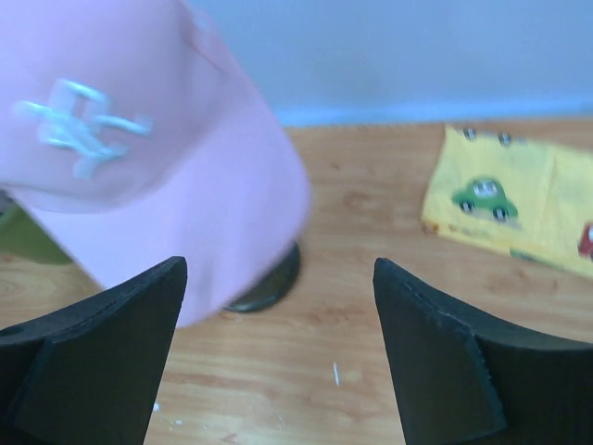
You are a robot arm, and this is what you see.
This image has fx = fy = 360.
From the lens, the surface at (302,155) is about 631 mm away.
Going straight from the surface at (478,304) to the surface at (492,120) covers 313 mm.
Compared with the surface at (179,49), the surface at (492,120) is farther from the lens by 394 mm.
